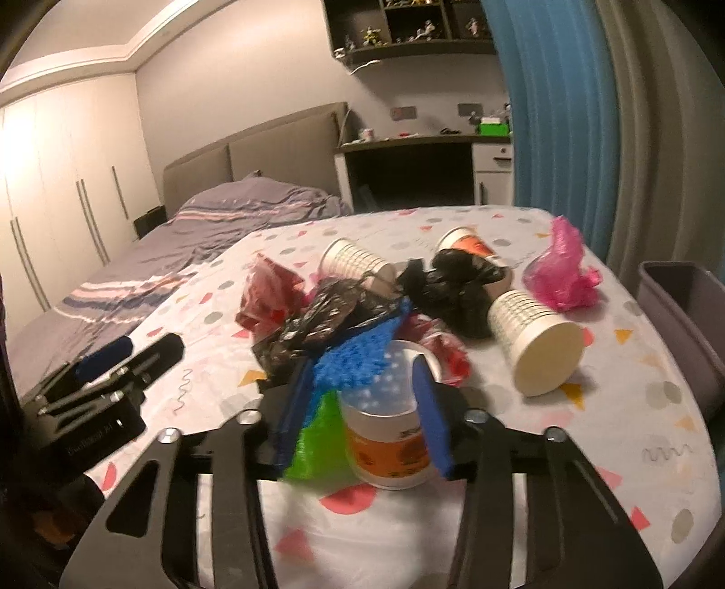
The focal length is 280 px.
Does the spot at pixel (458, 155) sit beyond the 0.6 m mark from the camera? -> Yes.
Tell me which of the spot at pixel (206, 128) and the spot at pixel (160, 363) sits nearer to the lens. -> The spot at pixel (160, 363) is closest.
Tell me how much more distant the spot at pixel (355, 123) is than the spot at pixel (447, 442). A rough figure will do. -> 1.6 m, approximately.
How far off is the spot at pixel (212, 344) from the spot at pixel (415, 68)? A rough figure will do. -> Somewhere around 2.0 m.
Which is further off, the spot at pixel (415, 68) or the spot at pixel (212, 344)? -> It's the spot at pixel (415, 68).
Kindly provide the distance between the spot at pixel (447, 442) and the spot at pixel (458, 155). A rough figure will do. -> Roughly 1.5 m in a straight line.
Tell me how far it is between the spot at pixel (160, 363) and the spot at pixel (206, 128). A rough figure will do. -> Around 2.6 m.
